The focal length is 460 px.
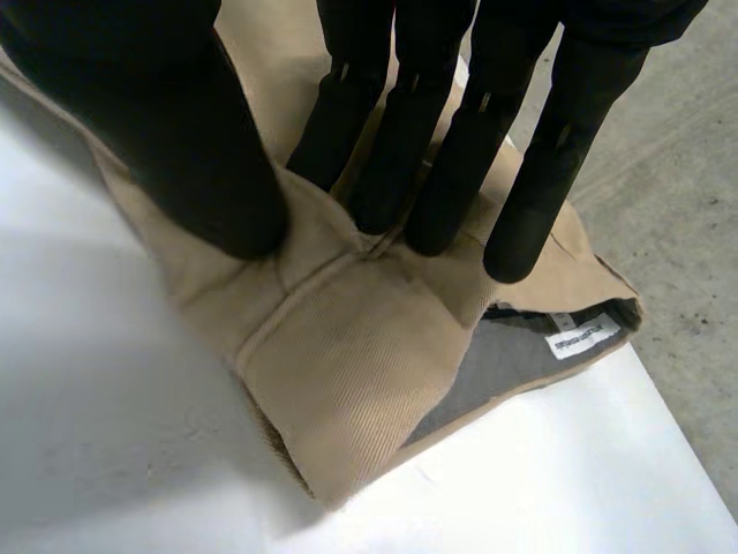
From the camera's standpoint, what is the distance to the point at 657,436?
1.289ft

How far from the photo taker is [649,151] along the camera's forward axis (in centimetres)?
55.8

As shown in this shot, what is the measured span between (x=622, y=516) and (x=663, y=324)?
332mm

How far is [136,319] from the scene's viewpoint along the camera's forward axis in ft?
0.463

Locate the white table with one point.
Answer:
(115, 462)

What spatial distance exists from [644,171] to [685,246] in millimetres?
106

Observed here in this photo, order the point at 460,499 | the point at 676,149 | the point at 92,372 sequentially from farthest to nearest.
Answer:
the point at 676,149 > the point at 460,499 > the point at 92,372

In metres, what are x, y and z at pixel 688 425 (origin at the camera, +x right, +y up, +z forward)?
(0.354, -0.166, 0.492)

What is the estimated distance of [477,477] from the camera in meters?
0.200

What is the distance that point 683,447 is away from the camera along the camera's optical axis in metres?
0.436

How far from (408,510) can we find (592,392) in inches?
8.75

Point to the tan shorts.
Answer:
[346, 381]

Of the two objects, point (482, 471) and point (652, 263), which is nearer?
point (482, 471)

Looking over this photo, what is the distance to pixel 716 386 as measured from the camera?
1.580 ft

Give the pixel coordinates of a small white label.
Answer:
(580, 337)

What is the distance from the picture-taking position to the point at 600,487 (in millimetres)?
261

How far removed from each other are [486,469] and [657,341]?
429 millimetres

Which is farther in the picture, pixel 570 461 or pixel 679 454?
pixel 679 454

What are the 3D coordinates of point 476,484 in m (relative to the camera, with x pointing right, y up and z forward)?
(0.049, -0.092, 0.197)

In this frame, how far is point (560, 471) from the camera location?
0.785ft
